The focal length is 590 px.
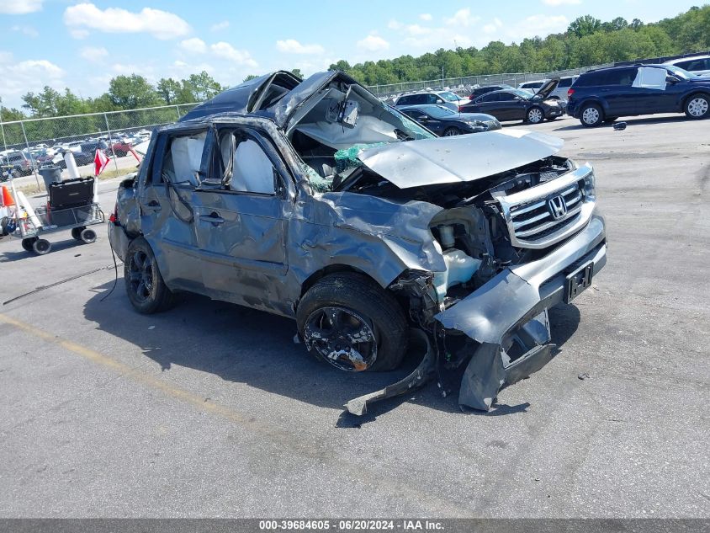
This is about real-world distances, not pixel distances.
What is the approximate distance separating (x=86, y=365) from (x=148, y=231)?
1423mm

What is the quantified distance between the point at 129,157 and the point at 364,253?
30.7 m

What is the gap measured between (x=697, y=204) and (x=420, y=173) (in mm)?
5878

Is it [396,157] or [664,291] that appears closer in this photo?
[396,157]

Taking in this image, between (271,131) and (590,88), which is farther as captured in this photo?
(590,88)

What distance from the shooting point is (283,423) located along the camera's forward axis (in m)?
3.87

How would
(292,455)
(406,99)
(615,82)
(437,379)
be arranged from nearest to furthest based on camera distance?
1. (292,455)
2. (437,379)
3. (615,82)
4. (406,99)

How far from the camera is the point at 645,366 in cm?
402

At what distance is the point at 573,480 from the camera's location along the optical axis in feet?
9.83

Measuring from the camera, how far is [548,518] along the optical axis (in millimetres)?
2761

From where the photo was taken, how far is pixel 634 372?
156 inches

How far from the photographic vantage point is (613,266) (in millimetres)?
6127

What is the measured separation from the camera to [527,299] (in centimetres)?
373

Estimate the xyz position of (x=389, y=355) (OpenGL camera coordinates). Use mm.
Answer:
(244, -623, -4094)

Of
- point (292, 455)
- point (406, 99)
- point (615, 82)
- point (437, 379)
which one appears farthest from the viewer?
point (406, 99)

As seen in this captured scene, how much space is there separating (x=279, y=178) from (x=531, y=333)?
2181 mm

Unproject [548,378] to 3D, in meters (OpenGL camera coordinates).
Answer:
(1.33, -0.77, -4.02)

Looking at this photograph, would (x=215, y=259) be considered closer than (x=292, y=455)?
No

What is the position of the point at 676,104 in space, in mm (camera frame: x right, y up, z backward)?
(9954, 4998, -18102)

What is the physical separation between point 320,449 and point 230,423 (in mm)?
760

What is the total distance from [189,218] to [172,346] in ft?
3.88

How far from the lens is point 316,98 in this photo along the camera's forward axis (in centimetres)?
535

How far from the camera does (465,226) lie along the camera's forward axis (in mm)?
3976
